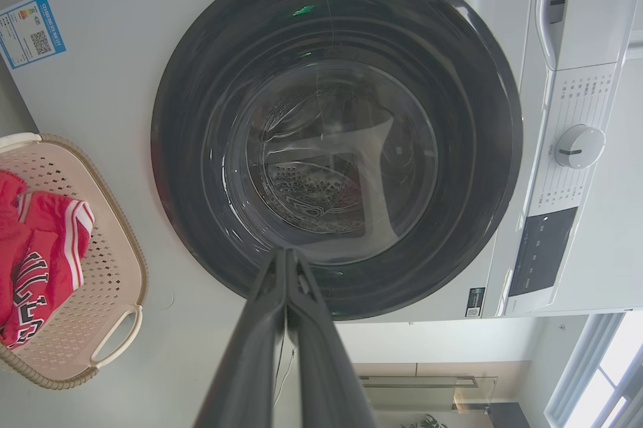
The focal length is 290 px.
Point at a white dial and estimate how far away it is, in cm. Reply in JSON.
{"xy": [582, 140], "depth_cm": 33.9}
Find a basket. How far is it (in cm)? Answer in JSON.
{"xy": [55, 360], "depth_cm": 37.5}
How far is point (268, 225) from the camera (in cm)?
47.2
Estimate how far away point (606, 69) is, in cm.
31.1
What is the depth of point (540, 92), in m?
0.326
